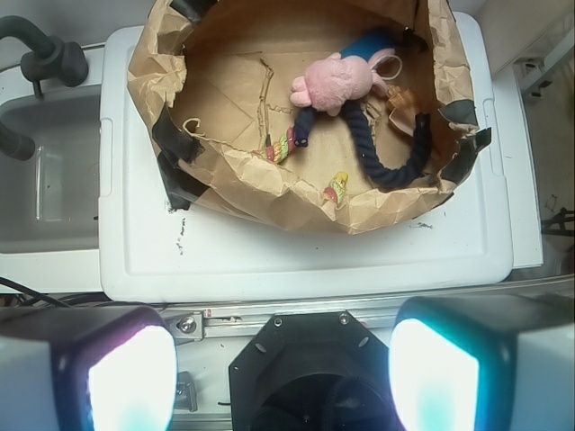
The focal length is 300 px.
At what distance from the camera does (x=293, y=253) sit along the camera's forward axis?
0.283 m

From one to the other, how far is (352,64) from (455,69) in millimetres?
93

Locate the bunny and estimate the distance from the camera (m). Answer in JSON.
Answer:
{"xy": [335, 81], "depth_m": 0.262}

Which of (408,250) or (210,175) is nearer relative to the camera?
(210,175)

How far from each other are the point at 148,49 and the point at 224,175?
0.352 ft

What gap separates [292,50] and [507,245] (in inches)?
11.58

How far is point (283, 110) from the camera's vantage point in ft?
0.993

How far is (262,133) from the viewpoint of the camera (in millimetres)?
299

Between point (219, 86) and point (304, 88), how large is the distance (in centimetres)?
9.3

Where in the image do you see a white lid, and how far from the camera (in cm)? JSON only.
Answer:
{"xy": [298, 256], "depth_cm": 28.3}

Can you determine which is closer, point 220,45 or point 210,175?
point 210,175

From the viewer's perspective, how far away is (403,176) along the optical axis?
0.277 meters

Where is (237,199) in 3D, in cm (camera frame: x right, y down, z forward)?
(-3.3, -1.1, 19.8)

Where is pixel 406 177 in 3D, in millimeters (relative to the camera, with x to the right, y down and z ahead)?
(110, -35, 278)

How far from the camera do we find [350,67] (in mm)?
264

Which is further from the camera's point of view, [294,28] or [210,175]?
[294,28]

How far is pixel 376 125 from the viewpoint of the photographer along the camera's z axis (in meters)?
0.296

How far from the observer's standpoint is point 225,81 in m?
0.304

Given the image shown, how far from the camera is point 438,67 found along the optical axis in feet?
0.673
